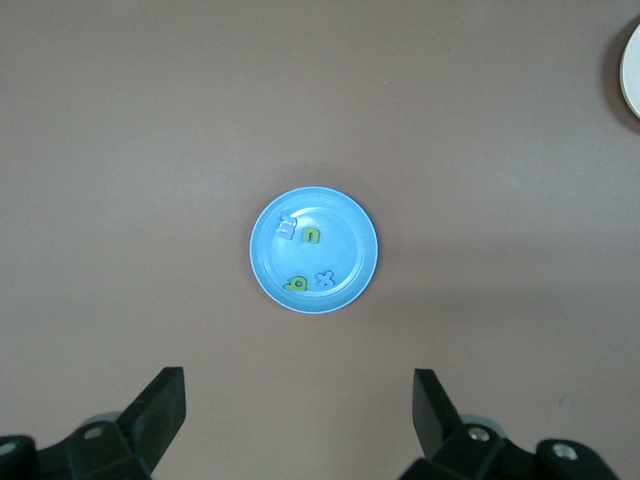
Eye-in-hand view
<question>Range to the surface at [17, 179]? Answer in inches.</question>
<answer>Approximately 25in.</answer>
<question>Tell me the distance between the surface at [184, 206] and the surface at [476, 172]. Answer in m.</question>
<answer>Approximately 0.47m.</answer>
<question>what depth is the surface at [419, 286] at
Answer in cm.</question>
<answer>Approximately 63cm.</answer>
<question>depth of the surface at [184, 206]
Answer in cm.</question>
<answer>Approximately 63cm.</answer>
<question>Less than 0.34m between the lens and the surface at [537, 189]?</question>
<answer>No.</answer>
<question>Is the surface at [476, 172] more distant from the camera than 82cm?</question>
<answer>No.</answer>
